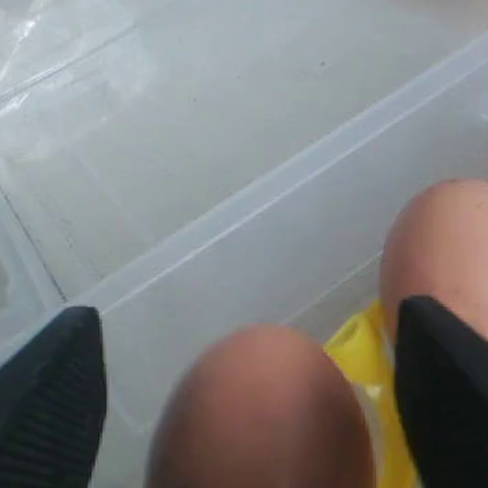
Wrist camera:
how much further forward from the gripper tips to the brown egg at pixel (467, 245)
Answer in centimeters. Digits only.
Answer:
3.0
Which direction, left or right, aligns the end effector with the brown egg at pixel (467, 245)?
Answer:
right
